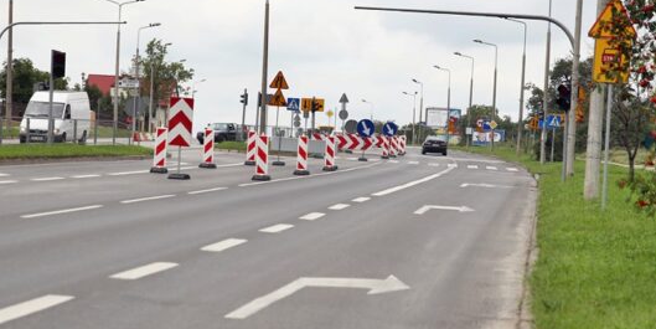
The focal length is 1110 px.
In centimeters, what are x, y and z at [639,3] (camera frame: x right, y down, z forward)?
(301, -156, 1076)

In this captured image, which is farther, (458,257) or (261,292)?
(458,257)

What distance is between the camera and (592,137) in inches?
782

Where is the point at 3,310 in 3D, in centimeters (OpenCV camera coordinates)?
(-212, 96, 723)

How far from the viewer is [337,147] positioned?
61.7 metres

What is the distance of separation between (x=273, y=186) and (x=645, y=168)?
1520 cm

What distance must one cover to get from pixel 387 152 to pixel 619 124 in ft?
82.6

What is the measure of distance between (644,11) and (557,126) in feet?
115

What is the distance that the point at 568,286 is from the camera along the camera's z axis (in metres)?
8.95

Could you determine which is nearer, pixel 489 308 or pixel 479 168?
pixel 489 308

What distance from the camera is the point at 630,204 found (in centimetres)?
2003

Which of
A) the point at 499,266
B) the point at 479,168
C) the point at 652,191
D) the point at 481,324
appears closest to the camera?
the point at 481,324

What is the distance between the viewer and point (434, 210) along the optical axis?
61.9 ft

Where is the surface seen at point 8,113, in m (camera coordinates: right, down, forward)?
(-13.09, -2.08, 45.35)

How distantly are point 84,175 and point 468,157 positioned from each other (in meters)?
51.5

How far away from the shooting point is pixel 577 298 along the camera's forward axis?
8220 millimetres

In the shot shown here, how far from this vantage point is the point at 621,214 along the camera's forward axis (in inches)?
679

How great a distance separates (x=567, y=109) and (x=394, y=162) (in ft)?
80.1

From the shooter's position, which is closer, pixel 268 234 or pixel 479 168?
pixel 268 234

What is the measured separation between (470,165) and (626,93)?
4044 centimetres

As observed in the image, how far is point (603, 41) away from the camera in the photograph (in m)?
17.0

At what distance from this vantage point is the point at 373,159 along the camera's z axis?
56.5 m

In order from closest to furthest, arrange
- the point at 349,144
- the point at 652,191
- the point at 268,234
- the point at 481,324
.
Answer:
the point at 481,324
the point at 652,191
the point at 268,234
the point at 349,144
